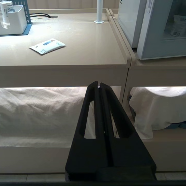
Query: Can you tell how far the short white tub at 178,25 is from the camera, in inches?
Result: Depth: 25.5 inches.
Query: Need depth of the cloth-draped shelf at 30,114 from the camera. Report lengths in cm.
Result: The depth is 89.0 centimetres.
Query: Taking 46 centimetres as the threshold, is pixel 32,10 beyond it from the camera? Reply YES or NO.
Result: YES
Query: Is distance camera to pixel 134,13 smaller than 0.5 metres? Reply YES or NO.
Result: NO
